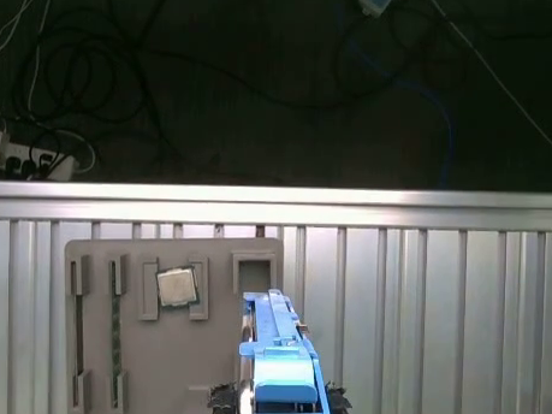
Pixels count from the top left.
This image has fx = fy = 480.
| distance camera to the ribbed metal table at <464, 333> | 47 centimeters |
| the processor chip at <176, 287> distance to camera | 43 centimeters |
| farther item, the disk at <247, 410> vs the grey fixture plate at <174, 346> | The grey fixture plate |
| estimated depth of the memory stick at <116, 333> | 43 centimeters |
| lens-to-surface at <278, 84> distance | 128 centimeters |
